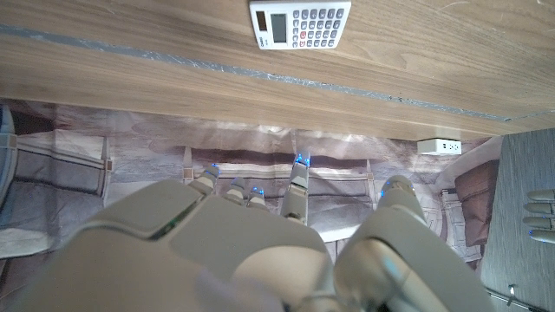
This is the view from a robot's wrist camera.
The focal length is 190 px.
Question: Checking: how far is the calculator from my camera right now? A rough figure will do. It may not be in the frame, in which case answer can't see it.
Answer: Close to 0.18 metres.

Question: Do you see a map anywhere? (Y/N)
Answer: N.

